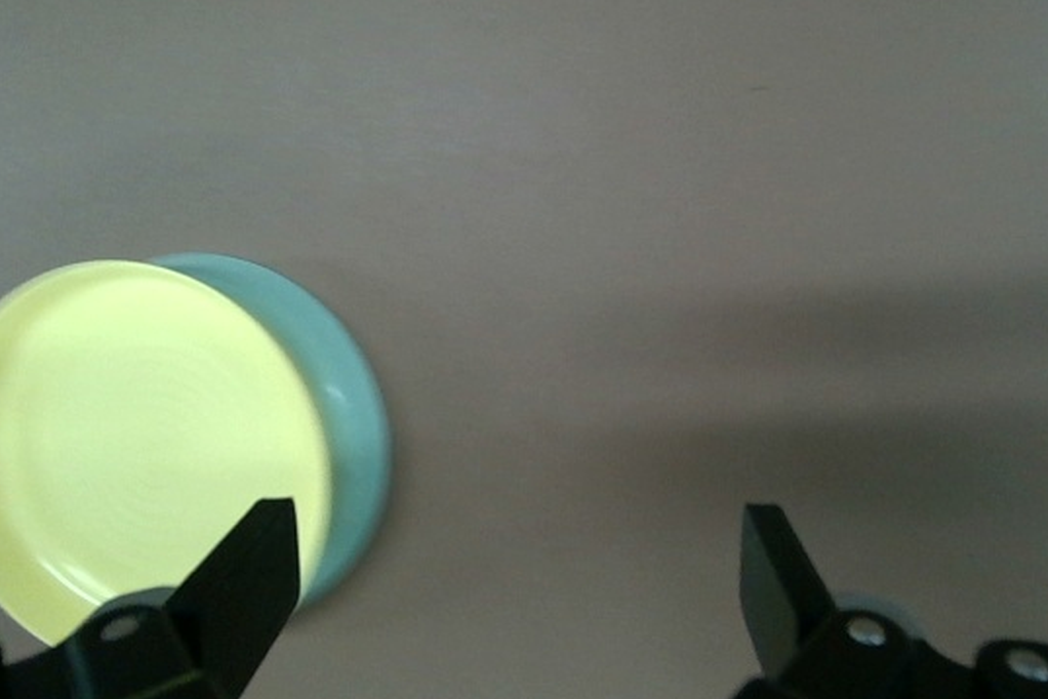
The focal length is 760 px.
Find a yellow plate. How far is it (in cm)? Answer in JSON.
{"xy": [129, 409], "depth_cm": 34.2}
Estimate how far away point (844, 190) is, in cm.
32.5
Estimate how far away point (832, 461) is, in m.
0.33
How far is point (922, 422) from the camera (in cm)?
32.6
